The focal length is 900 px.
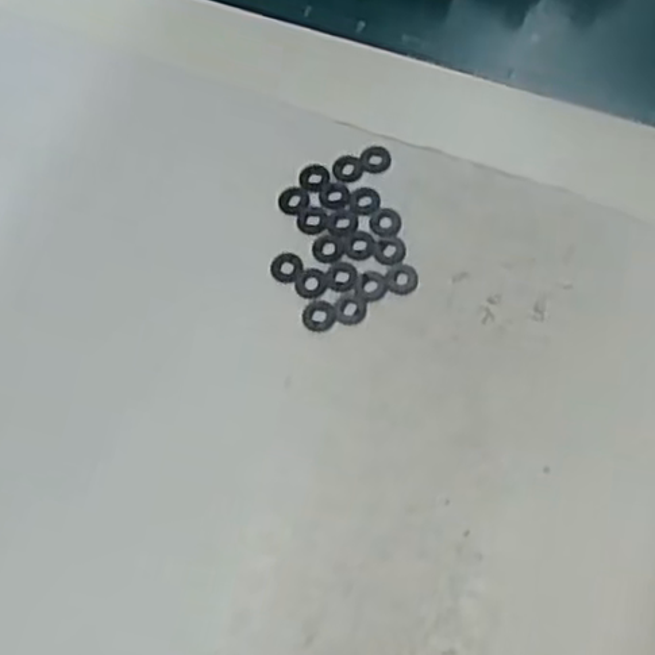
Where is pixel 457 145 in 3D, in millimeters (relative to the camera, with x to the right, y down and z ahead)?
(45, -64, 309)

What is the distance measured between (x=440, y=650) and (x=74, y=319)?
15.5cm

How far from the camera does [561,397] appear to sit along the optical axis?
0.271 m

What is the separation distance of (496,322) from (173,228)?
0.378 feet

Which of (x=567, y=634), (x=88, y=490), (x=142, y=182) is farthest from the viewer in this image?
(x=142, y=182)

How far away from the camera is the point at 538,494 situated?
26.4cm

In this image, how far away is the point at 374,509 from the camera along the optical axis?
270 millimetres

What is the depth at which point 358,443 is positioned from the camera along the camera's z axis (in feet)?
0.909

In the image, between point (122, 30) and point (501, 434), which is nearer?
point (501, 434)

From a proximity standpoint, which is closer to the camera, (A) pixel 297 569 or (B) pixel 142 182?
(A) pixel 297 569

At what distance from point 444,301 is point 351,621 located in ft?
0.325

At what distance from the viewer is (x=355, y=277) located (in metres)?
0.295

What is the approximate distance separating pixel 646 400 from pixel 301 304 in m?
0.111

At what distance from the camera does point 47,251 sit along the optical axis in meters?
0.319

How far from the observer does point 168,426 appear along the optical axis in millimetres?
287

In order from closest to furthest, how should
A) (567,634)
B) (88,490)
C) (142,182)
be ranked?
(567,634) < (88,490) < (142,182)

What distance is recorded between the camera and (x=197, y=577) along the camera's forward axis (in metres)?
0.271

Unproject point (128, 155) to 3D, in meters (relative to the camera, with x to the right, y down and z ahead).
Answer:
(-0.071, -0.062, 0.328)

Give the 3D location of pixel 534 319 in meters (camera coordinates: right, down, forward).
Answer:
(0.065, -0.003, 0.282)

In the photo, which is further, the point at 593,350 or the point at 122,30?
the point at 122,30

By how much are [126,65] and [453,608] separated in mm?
225

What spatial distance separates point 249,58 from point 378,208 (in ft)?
0.274

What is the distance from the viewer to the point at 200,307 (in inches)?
11.81
